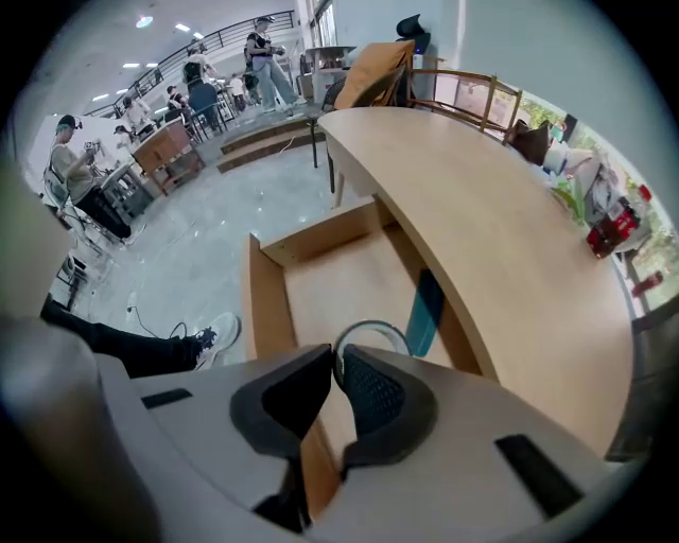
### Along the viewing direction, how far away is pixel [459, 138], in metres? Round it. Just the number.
0.26

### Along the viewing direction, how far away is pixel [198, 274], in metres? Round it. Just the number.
0.68

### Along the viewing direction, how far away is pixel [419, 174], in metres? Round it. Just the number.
0.17

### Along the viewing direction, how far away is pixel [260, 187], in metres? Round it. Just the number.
1.01

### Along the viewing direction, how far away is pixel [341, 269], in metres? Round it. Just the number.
0.24

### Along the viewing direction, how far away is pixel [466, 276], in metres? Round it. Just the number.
0.10

